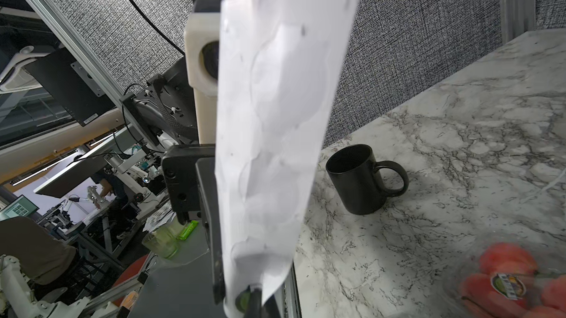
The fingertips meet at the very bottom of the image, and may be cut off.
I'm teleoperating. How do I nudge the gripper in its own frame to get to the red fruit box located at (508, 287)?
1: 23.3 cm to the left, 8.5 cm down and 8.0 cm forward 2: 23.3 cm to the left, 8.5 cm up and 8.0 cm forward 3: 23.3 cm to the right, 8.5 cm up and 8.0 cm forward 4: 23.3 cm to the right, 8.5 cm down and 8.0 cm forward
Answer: 4
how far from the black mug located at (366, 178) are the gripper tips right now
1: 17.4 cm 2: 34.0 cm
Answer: 2
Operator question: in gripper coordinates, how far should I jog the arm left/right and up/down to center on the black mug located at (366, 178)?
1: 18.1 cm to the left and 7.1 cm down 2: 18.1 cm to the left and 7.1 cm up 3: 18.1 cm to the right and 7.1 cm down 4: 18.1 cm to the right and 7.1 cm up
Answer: 3
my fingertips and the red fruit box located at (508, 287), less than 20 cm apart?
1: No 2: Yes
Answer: 1
